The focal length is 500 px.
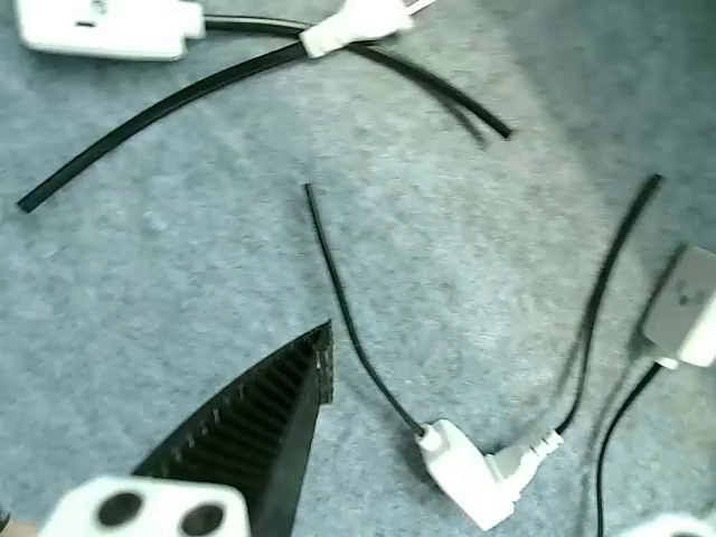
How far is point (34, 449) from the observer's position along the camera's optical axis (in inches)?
9.26

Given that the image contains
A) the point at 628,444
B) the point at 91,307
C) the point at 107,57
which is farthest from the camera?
the point at 628,444

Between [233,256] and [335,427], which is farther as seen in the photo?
[335,427]

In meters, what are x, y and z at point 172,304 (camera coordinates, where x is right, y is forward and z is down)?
(-0.080, 0.218, 0.016)

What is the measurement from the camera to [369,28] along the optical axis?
195 mm

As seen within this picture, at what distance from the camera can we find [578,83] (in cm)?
21.1

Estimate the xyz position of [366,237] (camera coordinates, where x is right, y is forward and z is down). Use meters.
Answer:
(0.004, 0.218, -0.013)

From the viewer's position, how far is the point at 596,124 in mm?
216

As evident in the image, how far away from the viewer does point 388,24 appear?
0.642 feet

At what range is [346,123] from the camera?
204 millimetres

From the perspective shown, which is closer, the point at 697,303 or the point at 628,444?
the point at 697,303

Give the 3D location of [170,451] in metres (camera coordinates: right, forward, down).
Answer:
(-0.032, 0.086, 0.031)

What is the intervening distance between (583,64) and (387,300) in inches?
5.05

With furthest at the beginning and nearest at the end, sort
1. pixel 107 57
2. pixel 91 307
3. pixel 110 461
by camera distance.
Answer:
1. pixel 110 461
2. pixel 91 307
3. pixel 107 57

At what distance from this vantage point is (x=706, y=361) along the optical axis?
22.7cm

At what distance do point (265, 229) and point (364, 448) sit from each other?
0.397ft

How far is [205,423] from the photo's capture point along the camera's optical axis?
0.094 m

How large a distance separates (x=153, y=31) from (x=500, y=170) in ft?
0.472

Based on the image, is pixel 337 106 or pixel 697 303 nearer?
pixel 337 106

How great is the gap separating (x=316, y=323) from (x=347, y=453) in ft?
0.240

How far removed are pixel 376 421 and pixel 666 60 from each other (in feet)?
0.673

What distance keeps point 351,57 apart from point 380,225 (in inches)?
2.67

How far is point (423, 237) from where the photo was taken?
8.73 inches
